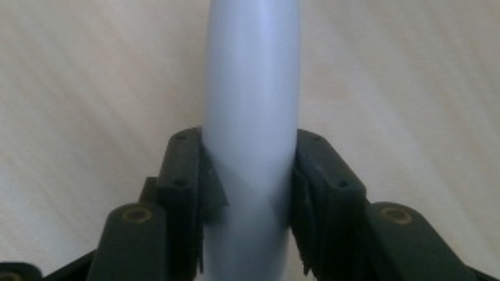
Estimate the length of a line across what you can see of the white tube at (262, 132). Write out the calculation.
True span ≈ 2.3 cm
Opposite edges: (203, 130), (295, 134)
Apparent span = √((295 - 203)² + (134 - 130)²) = 92 px
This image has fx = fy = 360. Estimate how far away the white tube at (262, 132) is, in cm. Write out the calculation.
Depth = focal length × true span / apparent span = 360 × 2.3 / 92 = 9.0 cm
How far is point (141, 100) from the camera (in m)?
0.141
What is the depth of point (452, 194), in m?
0.155
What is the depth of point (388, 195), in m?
0.152
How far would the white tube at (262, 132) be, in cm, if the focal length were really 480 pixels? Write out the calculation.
Depth = focal length × true span / apparent span = 480 × 2.3 / 92 = 12.0 cm
